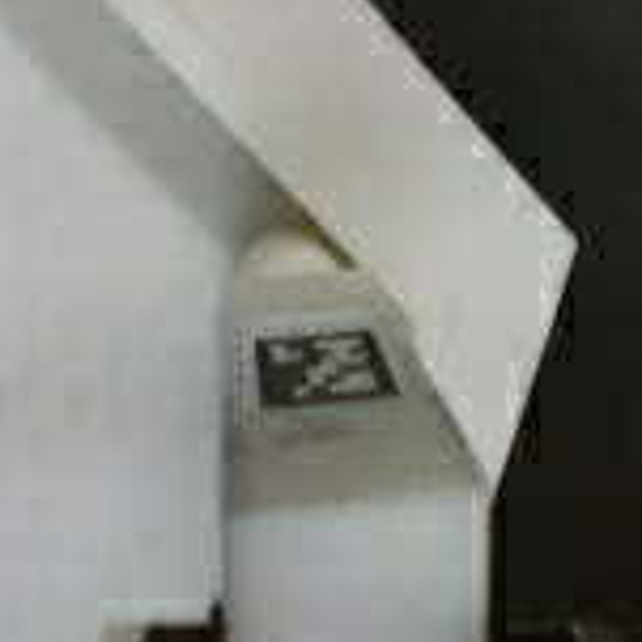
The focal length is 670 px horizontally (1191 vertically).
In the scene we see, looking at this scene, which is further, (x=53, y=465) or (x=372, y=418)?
(x=53, y=465)

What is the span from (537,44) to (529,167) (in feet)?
0.06

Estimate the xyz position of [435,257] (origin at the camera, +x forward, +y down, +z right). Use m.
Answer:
(0.143, -0.008, 0.024)

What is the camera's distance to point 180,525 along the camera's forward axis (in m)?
0.17

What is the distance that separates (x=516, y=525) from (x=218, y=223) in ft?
0.31

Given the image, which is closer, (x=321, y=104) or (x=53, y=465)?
(x=321, y=104)

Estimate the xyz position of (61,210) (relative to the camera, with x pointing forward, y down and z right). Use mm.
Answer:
(158, -15, -61)

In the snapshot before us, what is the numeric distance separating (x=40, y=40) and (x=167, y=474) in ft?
0.21

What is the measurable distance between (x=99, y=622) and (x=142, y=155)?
68mm

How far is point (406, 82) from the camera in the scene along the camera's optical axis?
137 mm

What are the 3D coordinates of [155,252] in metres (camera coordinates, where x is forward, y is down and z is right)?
(0.162, -0.009, -0.040)

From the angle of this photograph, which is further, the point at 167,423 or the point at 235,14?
the point at 167,423

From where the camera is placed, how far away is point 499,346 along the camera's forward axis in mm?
147

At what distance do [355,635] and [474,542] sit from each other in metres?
0.01

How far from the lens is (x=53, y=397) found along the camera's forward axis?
6.38 inches

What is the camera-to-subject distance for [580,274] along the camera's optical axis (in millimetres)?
181

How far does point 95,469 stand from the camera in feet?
0.54

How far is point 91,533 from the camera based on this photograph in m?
0.17

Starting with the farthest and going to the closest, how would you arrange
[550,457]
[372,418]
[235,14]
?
[550,457]
[235,14]
[372,418]

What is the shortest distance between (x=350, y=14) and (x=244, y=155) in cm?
3.9

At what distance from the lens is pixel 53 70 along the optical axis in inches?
6.06

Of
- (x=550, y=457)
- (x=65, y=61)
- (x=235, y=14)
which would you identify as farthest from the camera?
(x=550, y=457)

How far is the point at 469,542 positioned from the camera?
0.241ft
